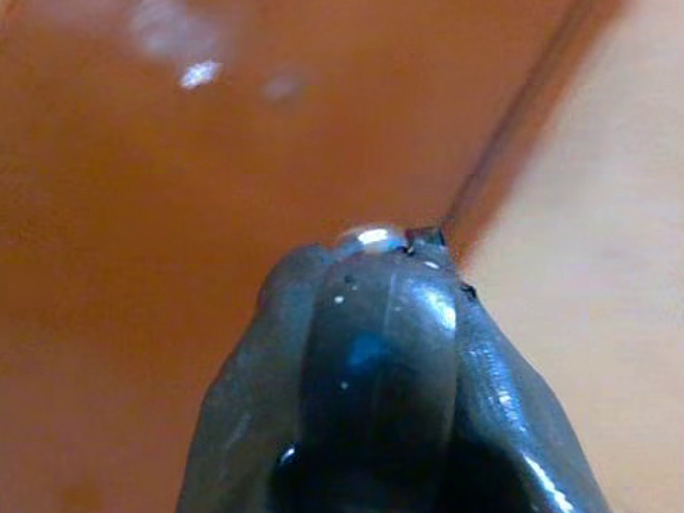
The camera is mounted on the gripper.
Estimate, in the real 3D scene, the distance from the spot at pixel (482, 229) to the spot at pixel (614, 181). Measure in cm. Format: JSON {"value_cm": 12.0}
What's the spatial distance between the spot at pixel (360, 280) and the spot at pixel (373, 283)? Measure in cm. Format: JSON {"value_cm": 0.2}
Find out if the spot at pixel (203, 423) is farther than 5 centimetres from the camera
Format: JSON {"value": true}
For the spot at pixel (614, 181) and the spot at pixel (411, 280), whose distance to the camera is larger? Format: JSON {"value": "spot at pixel (614, 181)"}
From where this photo was taken, how far away is the spot at pixel (482, 229)? Measure in cm. Format: JSON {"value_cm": 54.3}
Tell me by how much the spot at pixel (591, 69) is farther from the camera than the spot at pixel (373, 283). Measure in cm. Format: JSON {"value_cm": 44.2}
What's the depth to the spot at pixel (360, 280)? Measure in cm. Format: JSON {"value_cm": 6.4}
